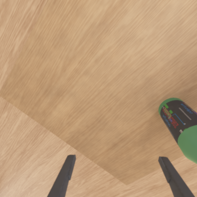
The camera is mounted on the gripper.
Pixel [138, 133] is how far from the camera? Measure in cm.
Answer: 35.8 cm
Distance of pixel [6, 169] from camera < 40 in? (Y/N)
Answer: N
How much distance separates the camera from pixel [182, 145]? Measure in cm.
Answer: 20.0 cm
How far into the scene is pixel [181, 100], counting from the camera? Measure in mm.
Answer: 282 mm
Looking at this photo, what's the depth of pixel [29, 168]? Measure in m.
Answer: 1.567 m
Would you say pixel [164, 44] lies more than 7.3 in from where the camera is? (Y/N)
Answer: Y
